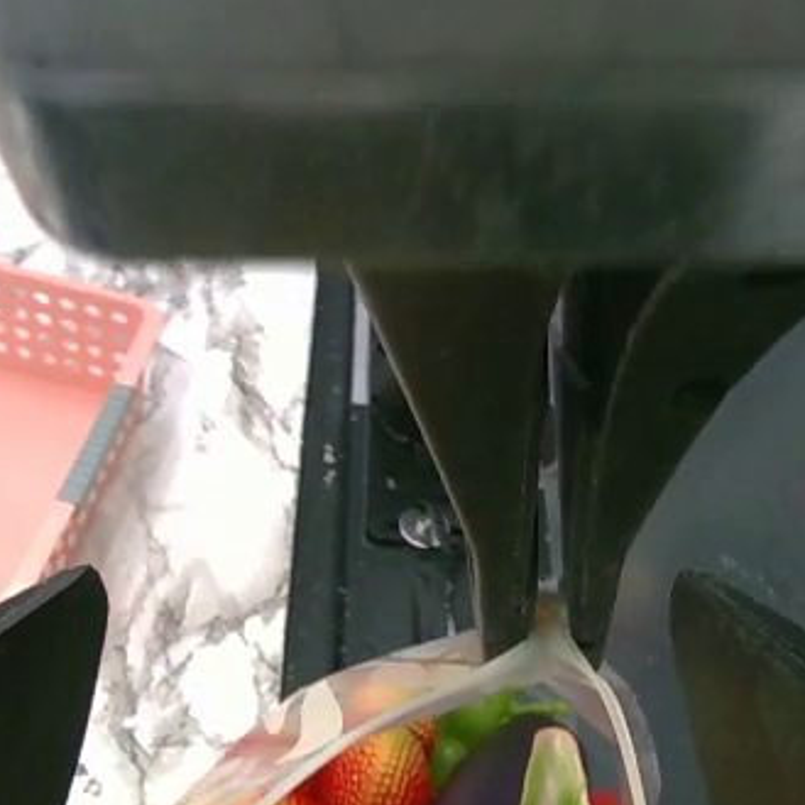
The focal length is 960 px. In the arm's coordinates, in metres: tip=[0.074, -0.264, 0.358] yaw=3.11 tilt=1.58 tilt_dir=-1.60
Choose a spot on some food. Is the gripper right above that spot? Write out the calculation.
Food: pixel (375, 789)
Going straight down, the gripper lands at: (385, 593)
Offset right in the image ≈ 0.016 m
Offset up in the image ≈ 0.023 m, ignoring height (the point only appears below the landing spot because of the viewpoint)
Image right, in the arm's axes = (cos(yaw), sin(yaw)) = (cos(3.11), sin(3.11)) = (-1.000, 0.032)
Image up, in the arm's axes = (-sin(yaw), cos(yaw)) = (-0.032, -1.000)
Move = offset right × image right + offset up × image up = 0.016 × (-1.000, 0.032) + 0.023 × (-0.032, -1.000) = (-0.017, -0.022) m
Goal = tip + move = (0.074, -0.264) + (-0.017, -0.022) = (0.057, -0.286) m
Length of the move = √((-0.017)² + (-0.022)²) = 0.028 m
Lined up (within 0.02 m)? 0.028 ≥ 0.02, so no
